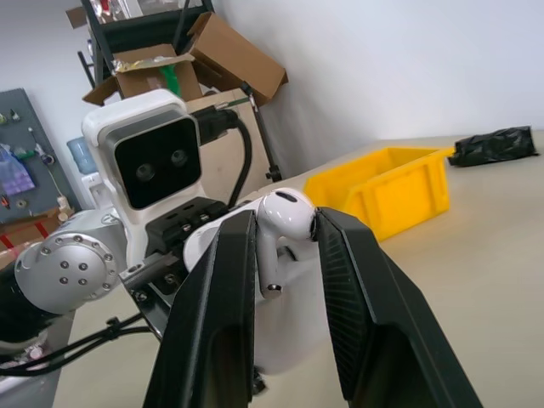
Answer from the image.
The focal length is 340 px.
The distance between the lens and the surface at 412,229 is 0.414 m.
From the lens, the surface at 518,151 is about 0.513 m away.
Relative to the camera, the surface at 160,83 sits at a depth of 0.965 m.
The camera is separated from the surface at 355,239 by 0.074 m.
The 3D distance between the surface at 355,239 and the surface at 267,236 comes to 0.028 m.
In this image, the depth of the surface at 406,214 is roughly 0.396 m.
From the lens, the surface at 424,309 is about 0.062 m away.
